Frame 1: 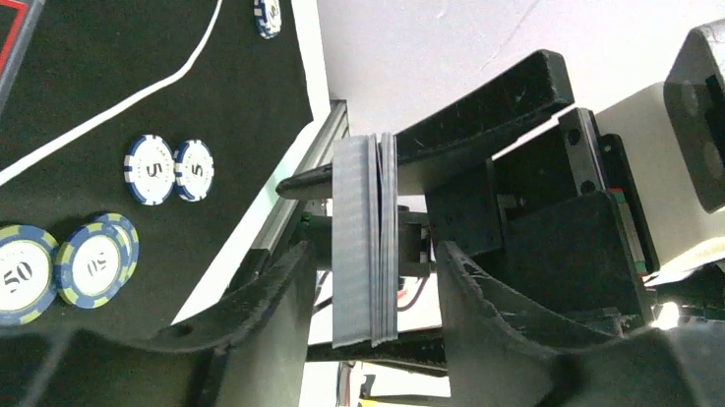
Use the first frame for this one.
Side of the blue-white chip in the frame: left.
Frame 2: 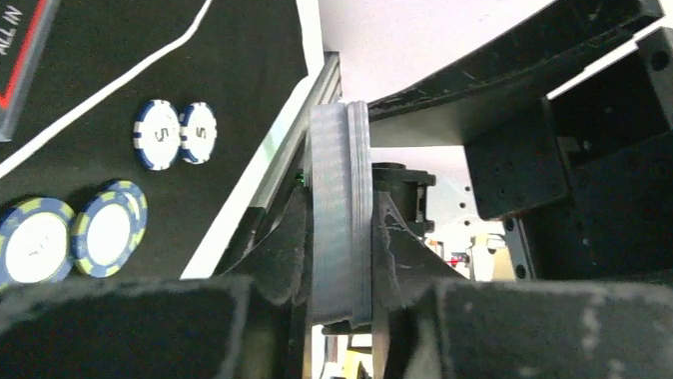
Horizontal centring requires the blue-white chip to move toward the right.
